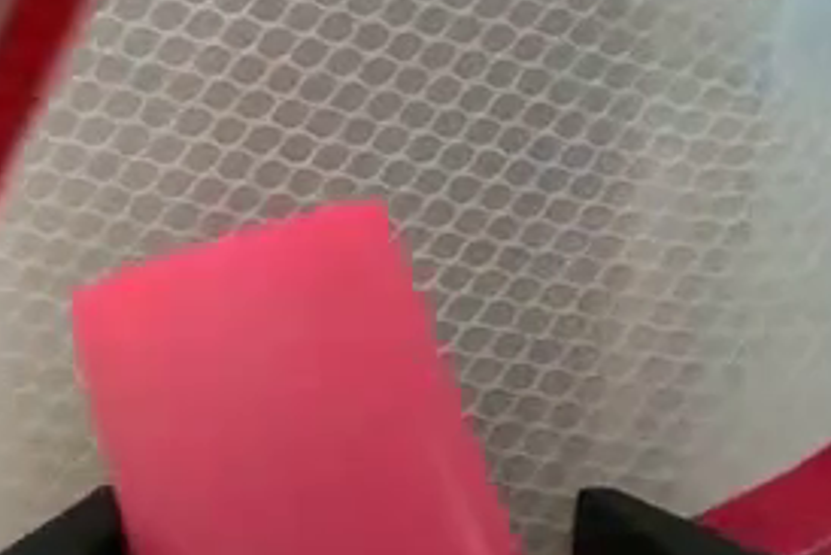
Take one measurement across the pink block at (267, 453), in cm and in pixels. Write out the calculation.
Real span ≈ 3.2 cm
Opposite edges: (122, 502), (456, 391)
Apparent span = √((456 - 122)² + (502 - 391)²) = 352 px
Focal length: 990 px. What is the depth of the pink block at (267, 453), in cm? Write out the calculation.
Depth = focal length · real span / apparent span = 990 · 3.2 / 352 = 9.0 cm
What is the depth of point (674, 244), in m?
0.121
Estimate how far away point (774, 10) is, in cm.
12.9
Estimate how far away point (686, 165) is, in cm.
12.4
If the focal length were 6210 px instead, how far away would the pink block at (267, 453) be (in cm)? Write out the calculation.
Depth = focal length · real span / apparent span = 6210 · 3.2 / 352 = 56.5 cm
